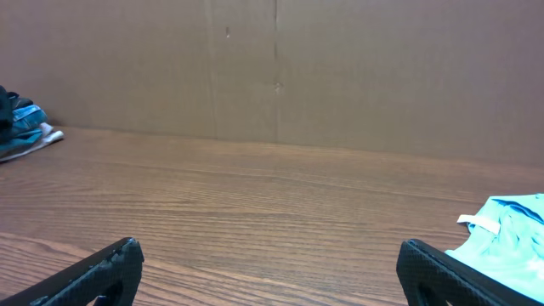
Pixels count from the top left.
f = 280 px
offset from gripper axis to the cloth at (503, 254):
right: 28.2 centimeters, then down: 17.9 centimeters
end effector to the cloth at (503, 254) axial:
18.0 centimeters
